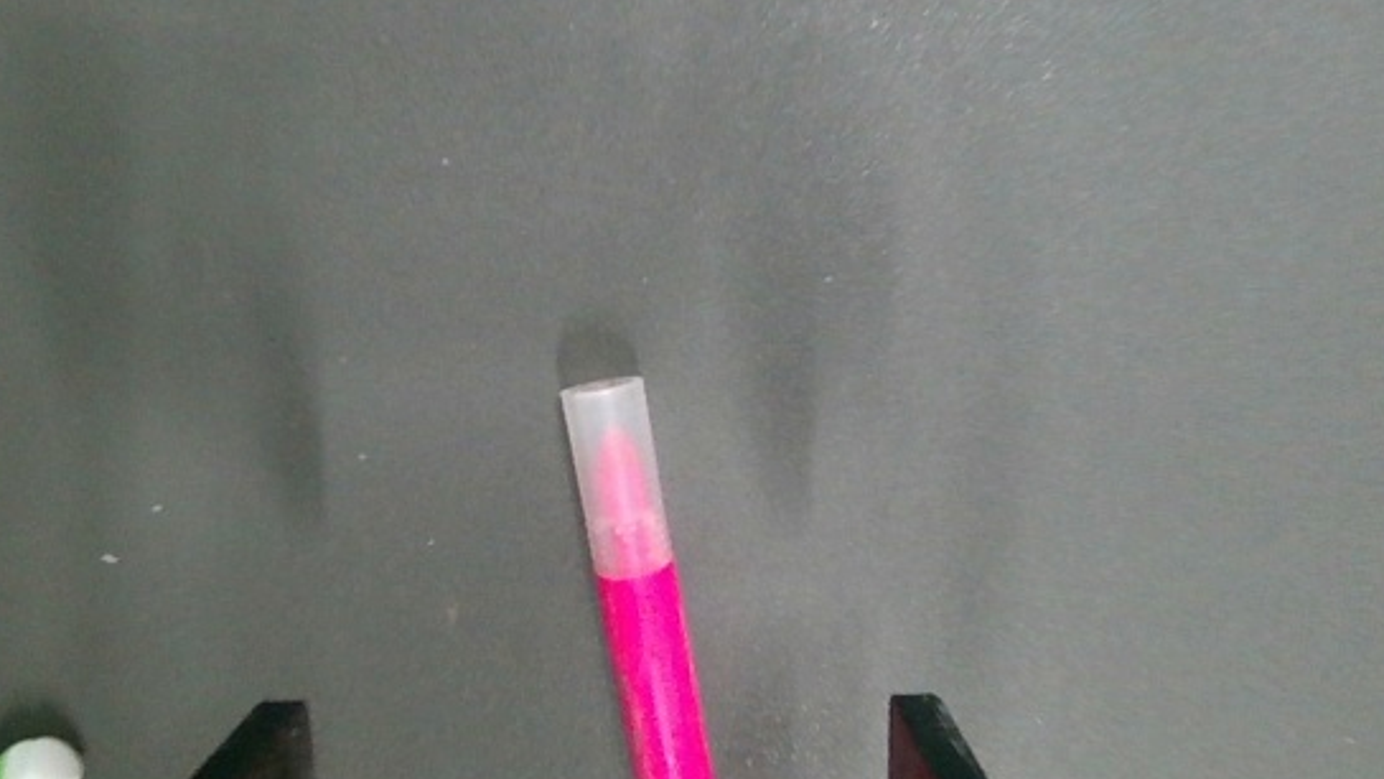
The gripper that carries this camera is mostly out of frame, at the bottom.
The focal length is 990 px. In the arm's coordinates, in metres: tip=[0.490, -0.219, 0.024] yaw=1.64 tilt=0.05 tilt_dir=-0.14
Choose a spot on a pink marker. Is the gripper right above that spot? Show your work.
Pink marker: pixel (660, 714)
Going straight down, the gripper lands at: (614, 695)
Offset right in the image ~ 0.009 m
Offset up in the image ~ -0.003 m
Image right, in the arm's axes = (cos(yaw), sin(yaw)) = (cos(1.64), sin(1.64)) = (-0.069, 0.998)
Image up, in the arm's axes = (-sin(yaw), cos(yaw)) = (-0.998, -0.069)
Move = offset right * image right + offset up * image up = 0.009 * (-0.069, 0.998) + (-0.003) * (-0.998, -0.069) = (0.002, 0.009) m
New position = tip + move = (0.490, -0.219) + (0.002, 0.009) = (0.492, -0.210) m
Distance to move = sqrt(0.002**2 + 0.009**2) = 0.009 m
Lined up (within 0.02 m)? 0.009 < 0.02, so yes
